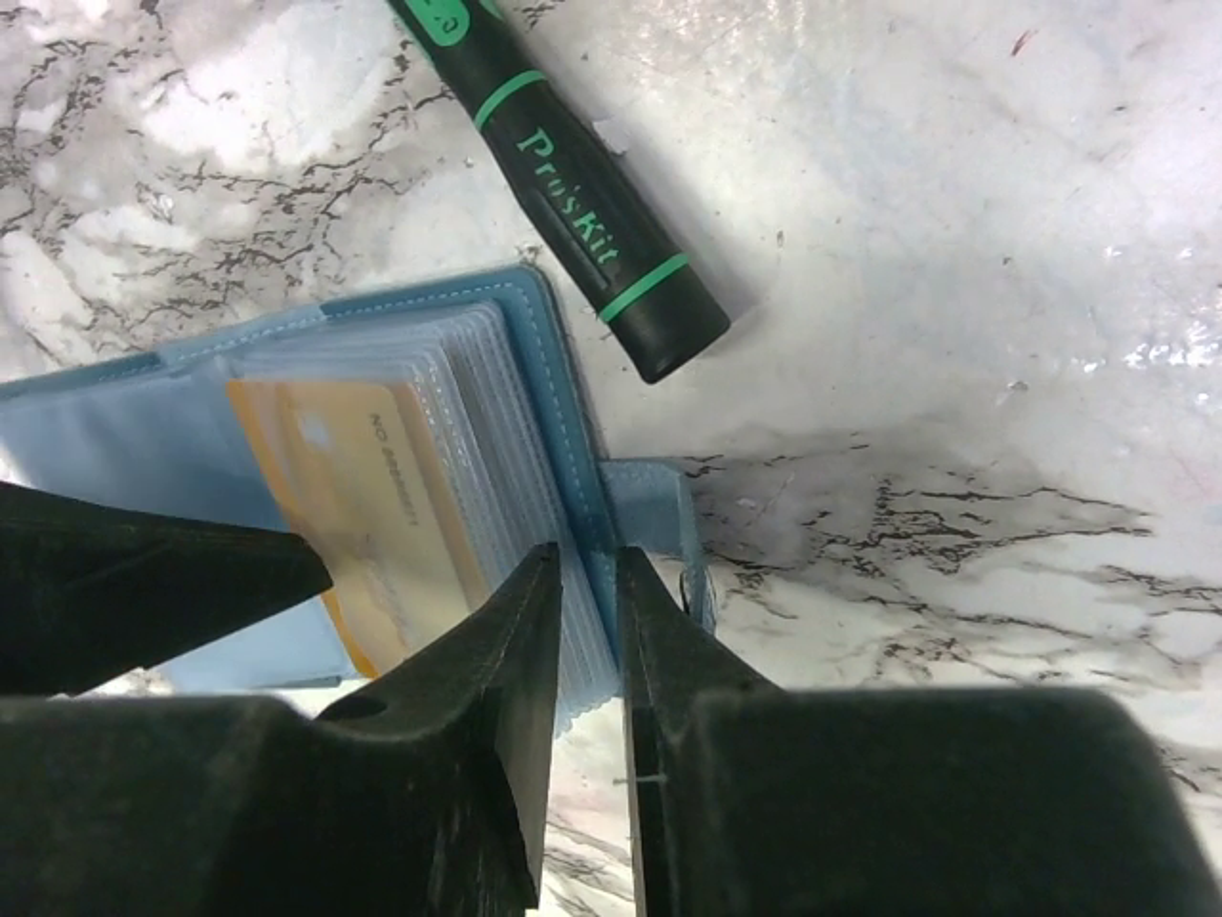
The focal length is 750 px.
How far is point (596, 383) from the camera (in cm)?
14.4
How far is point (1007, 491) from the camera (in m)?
0.12
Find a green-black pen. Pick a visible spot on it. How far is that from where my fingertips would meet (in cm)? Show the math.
Where the fingertips would meet: at (587, 562), depth ≈ 14.9 cm
Green-black pen: at (575, 213), depth ≈ 11.0 cm
Forward = object depth - fingertip depth = 11.0 - 14.9 = -3.9 cm
Right of the fingertips ≈ 0.0 cm
Down from the fingertips ≈ -5.7 cm
Straight-line distance = √(forward² + right² + down²) = √((-3.9)² + 0.0² + (-5.7)²) = 6.9 cm
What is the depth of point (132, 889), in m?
0.03
